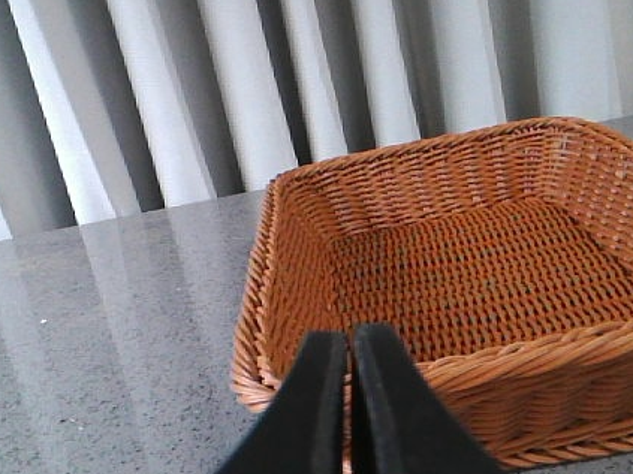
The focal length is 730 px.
So how far away from us is the point at (593, 141) in this picture (centimetres)? Number only.
48.6
What is the depth value of the point at (150, 196) (centimetres)? Number only.
81.9
Find the distance between the point at (472, 239) and the point at (150, 196). Report lengths in centimetres. Number only.
43.3
The point at (472, 239) closer than the point at (160, 219)?
Yes.
Please tell me the depth of the point at (175, 340) as seen from the camera. Report lengths in centimetres. Number only.
47.8
